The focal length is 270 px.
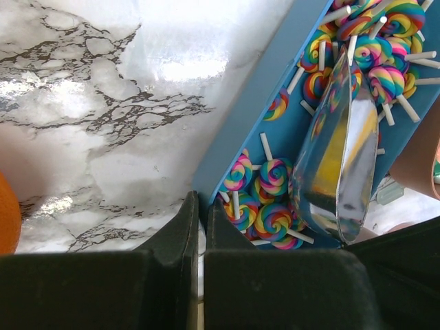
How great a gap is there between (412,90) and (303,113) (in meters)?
0.079

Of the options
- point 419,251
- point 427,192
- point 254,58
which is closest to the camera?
point 419,251

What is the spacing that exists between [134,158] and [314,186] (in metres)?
0.101

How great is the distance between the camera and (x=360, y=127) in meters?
0.140

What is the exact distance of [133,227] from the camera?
0.552ft

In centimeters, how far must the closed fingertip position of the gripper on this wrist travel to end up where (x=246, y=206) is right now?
3.0

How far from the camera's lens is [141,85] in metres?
0.146

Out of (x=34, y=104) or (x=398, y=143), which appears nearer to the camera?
(x=34, y=104)

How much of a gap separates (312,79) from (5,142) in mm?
172

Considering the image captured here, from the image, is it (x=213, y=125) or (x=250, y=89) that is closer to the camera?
(x=250, y=89)

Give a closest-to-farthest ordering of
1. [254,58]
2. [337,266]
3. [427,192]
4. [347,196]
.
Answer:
[337,266] < [347,196] < [254,58] < [427,192]

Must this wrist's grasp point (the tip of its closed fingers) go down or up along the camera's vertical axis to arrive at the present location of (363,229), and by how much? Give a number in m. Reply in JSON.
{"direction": "down", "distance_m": 0.031}

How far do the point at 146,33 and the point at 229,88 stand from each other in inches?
2.18

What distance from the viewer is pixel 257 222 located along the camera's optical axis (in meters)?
0.172

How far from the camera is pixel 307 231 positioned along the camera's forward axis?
0.604ft

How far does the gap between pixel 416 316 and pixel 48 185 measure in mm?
187

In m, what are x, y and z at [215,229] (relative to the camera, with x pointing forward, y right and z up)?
(0.094, -0.002, -0.021)

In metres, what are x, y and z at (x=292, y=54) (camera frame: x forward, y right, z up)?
(0.127, 0.033, 0.054)

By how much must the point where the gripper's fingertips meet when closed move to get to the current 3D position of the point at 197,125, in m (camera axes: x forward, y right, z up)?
(0.014, -0.008, 0.044)

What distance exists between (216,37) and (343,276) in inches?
5.89

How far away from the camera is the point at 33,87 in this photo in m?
0.129

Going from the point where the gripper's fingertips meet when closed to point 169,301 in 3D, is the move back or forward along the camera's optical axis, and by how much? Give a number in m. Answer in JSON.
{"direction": "back", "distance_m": 0.096}

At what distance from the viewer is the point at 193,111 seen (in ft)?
0.525

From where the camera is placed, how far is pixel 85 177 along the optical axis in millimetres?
150

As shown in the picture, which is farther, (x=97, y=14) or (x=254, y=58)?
(x=254, y=58)

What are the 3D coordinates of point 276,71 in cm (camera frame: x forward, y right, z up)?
(13.2, 2.7, 4.8)

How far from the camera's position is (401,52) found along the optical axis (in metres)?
0.171
